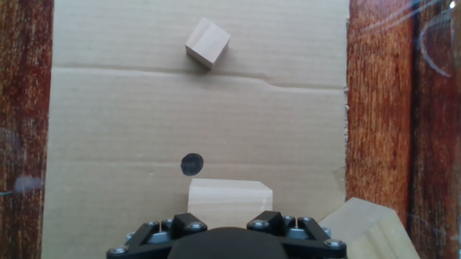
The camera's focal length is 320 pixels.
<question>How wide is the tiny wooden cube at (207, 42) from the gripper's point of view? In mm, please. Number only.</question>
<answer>31</answer>
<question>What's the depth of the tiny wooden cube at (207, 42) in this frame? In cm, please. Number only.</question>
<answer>28.7</answer>
